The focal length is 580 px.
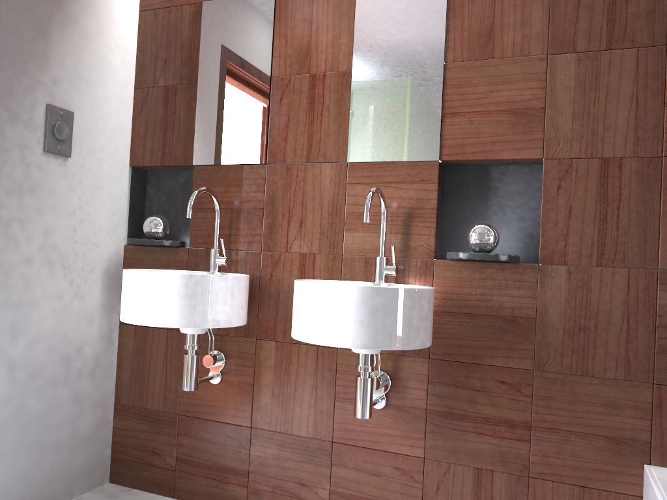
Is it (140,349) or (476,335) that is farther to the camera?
(140,349)

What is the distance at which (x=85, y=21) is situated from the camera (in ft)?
6.90

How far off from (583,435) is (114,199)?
6.06ft

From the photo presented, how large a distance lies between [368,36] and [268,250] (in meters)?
0.82

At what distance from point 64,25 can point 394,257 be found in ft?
4.60

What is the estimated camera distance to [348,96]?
199 centimetres

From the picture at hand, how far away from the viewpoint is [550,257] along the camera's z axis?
172 cm

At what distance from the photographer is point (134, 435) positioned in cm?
227

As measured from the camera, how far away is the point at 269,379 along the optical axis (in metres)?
2.06

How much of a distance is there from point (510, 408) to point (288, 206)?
99 cm

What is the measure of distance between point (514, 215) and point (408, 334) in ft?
2.01

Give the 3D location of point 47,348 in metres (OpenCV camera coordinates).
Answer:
(-0.99, 0.34, 2.00)

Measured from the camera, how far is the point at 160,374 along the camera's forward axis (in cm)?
223

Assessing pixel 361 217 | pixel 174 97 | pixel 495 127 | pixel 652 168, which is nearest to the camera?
pixel 652 168

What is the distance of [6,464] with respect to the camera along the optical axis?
1875mm

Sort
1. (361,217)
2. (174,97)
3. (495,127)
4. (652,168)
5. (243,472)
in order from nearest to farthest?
1. (652,168)
2. (495,127)
3. (361,217)
4. (243,472)
5. (174,97)

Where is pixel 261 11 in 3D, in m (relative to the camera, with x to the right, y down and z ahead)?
(-0.27, -0.88, 2.13)

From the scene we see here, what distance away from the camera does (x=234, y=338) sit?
212 centimetres

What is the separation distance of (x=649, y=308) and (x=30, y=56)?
2.06m

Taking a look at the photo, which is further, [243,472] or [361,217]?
[243,472]

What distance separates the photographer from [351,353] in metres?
1.95

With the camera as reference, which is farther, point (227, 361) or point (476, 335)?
point (227, 361)

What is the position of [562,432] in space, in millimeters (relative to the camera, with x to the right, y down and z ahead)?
(670, 535, 1691)
